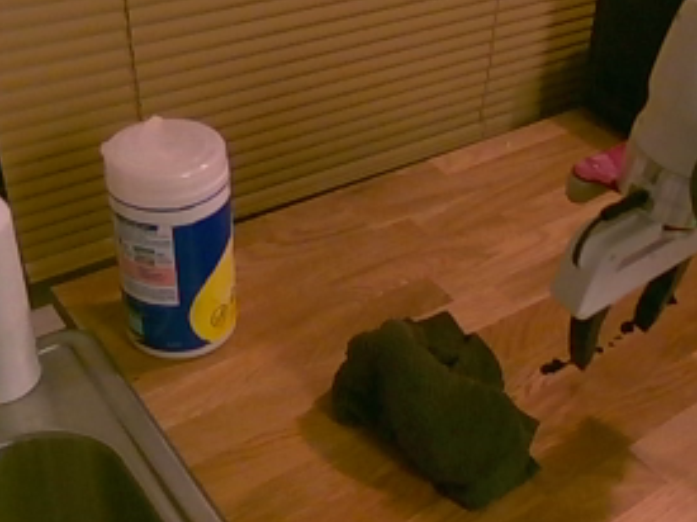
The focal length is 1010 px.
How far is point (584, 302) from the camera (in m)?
0.76
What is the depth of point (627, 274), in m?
0.78
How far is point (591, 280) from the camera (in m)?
0.75
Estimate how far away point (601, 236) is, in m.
0.74
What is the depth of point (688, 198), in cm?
73.5
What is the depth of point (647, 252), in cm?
78.2
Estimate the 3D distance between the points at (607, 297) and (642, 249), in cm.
4.6
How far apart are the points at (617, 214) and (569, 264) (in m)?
0.06
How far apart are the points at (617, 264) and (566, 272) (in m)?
0.04
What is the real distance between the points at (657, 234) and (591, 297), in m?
0.07
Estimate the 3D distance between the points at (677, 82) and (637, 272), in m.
0.17
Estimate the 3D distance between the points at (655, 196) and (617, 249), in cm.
4.9
